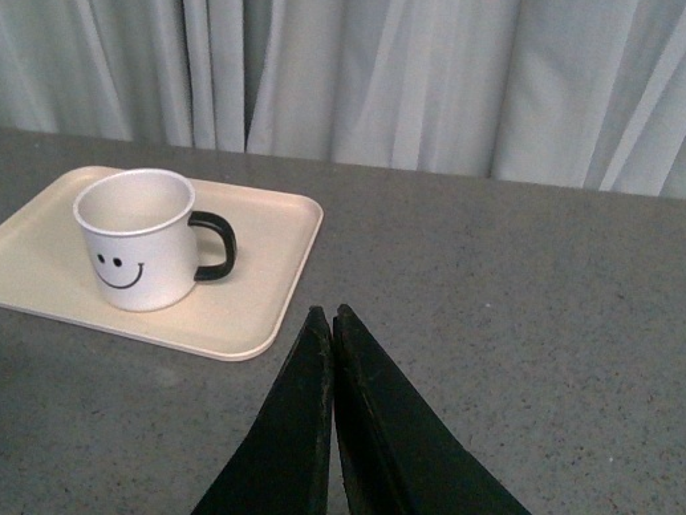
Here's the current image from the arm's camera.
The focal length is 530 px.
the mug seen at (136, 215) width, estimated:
100 mm
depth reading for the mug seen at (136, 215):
464 mm
